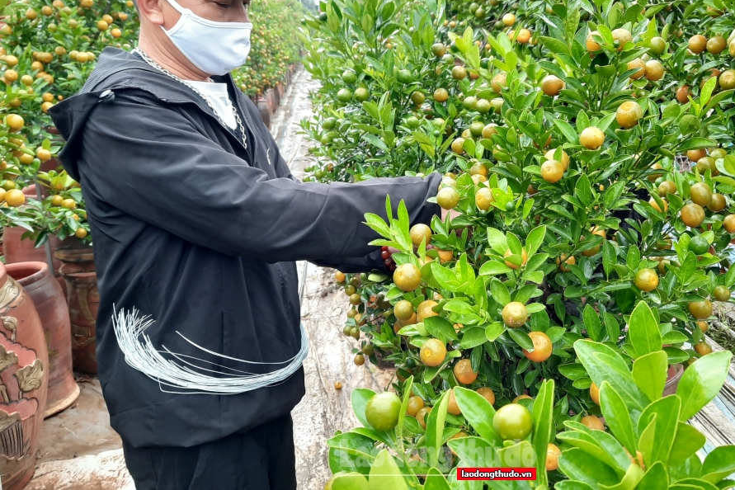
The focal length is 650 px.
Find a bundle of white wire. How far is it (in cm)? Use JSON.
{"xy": [188, 365], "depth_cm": 98.5}
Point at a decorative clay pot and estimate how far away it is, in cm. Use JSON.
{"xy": [52, 330], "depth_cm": 179.7}
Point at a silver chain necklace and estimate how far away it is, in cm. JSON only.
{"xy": [198, 93], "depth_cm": 106.3}
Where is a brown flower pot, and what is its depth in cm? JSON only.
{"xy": [81, 300], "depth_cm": 202.6}
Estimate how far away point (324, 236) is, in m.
0.894
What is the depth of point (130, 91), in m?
0.921
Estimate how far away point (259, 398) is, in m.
1.041
